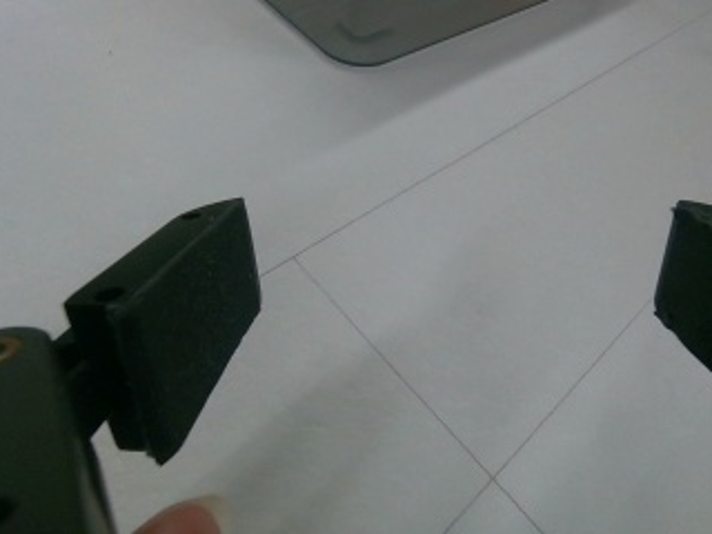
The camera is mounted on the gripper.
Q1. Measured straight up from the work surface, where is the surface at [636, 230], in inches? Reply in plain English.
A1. It's 0.0 in up.

